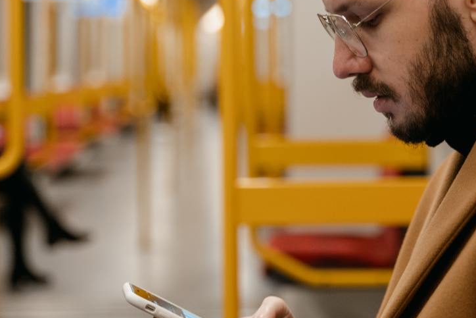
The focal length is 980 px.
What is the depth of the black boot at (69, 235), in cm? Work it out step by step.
Opposite edges: (45, 239), (88, 235)
True size ≈ 28.8 cm
Size in the image = √((88 − 45)² + (239 − 235)²) = 43 px
Depth = focal length × true size ÷ size in the image = 980 × 28.8 ÷ 43 = 656.4 cm
